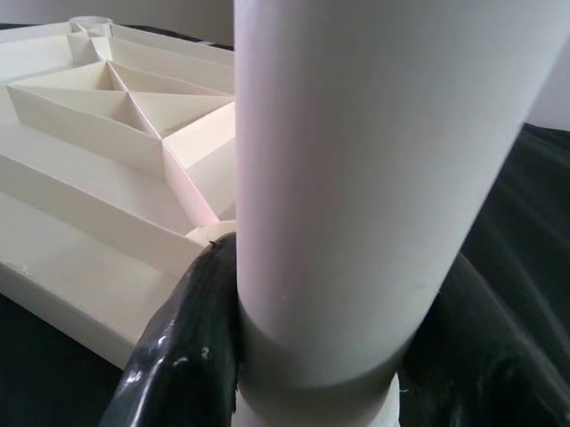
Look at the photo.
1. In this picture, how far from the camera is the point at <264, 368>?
6.6 cm
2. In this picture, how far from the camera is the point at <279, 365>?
6.4 cm
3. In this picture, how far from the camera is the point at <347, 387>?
6.4 cm
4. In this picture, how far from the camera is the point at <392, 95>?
4.6 cm
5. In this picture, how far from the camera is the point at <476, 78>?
4.6 cm
